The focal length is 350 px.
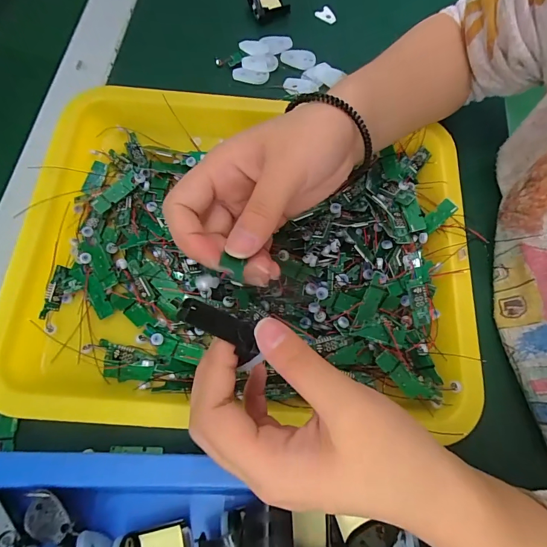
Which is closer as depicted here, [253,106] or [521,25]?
[521,25]

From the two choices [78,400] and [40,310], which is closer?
[78,400]

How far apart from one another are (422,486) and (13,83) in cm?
89.3

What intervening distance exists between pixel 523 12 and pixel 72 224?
1.146 feet

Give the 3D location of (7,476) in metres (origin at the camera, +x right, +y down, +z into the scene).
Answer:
(-0.150, 0.114, 0.207)

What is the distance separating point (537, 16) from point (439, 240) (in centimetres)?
14.9

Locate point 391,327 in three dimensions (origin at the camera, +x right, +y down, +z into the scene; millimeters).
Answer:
(85, 38, 250)

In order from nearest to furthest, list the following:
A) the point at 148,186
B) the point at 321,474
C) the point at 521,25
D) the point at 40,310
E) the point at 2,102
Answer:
1. the point at 321,474
2. the point at 521,25
3. the point at 40,310
4. the point at 148,186
5. the point at 2,102

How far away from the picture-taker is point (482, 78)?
25.4 centimetres

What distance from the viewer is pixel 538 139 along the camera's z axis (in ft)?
0.815

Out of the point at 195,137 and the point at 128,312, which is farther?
the point at 195,137

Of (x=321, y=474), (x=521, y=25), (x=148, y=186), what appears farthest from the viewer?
(x=148, y=186)

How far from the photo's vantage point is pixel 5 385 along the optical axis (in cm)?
23.2

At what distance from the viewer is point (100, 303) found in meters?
0.268

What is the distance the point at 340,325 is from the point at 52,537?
0.214 metres

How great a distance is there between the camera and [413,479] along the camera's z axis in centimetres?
13.8

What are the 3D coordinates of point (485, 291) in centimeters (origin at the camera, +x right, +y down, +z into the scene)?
(16.9, 1.4, 27.5)

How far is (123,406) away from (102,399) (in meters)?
0.015

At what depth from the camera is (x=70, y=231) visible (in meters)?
0.286

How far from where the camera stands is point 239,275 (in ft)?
0.549

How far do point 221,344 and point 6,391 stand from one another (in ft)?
0.546

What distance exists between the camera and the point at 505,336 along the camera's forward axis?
261 millimetres

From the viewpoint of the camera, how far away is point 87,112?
1.003 feet
